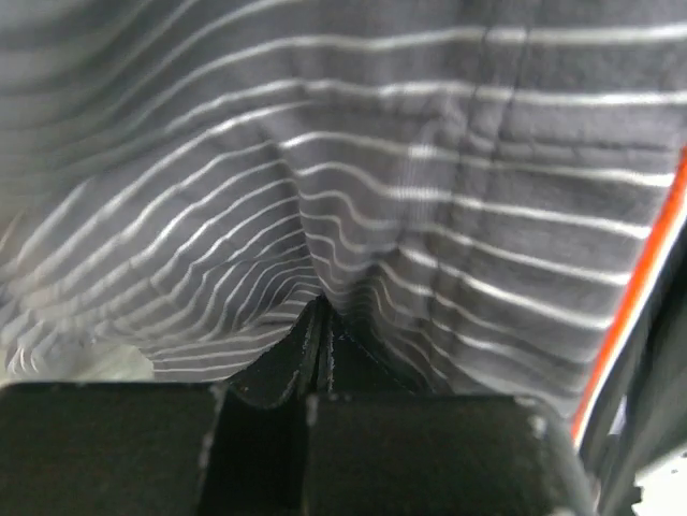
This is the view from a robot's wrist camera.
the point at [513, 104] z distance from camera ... 0.069 m.
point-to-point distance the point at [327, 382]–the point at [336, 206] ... 0.042 m.
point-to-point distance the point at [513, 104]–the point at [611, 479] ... 0.127 m.
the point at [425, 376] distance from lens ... 0.104 m.
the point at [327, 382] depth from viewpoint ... 0.080 m.
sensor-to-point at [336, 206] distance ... 0.101 m.
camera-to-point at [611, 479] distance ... 0.131 m.
